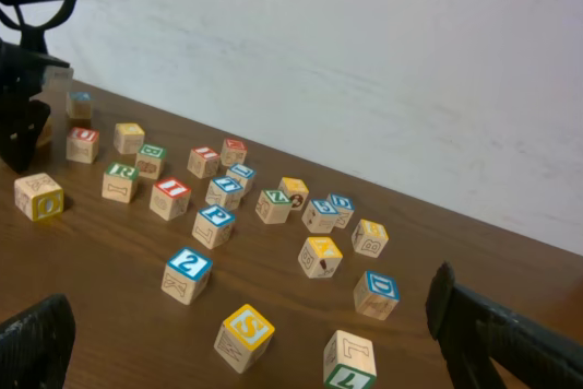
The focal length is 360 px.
How far in front of the tool tip does the cube seen at x=37, y=190 sit along the gripper's axis, ignoring sideways offset, in centimetres? A rough figure will do. Answer in a sentence. Measured along the approach axis, the fingertips are short of the cube seen at x=37, y=190 by 21 cm.
How far in front of the tool tip does the block seen at x=246, y=330 sit along the gripper's axis, ignoring sideways offset, in centimetres? A rough figure will do. Answer in a sentence. Measured along the approach axis, the fingertips are short of the block seen at x=246, y=330 by 12 cm.
To line the hand up with the block seen at x=246, y=330, how far left or right, and how far up or down, in centimetres? A rough figure will do. Answer in a sentence. In its own frame, the gripper should go toward the block seen at x=246, y=330 by 0 cm right and 12 cm down.
Quick one: lateral offset from the jaws to the cube seen at x=37, y=190, in centimetres? A rough figure will do. Answer in a sentence. Taken left-right from the claw, the cube seen at x=37, y=190 is located 19 cm left.
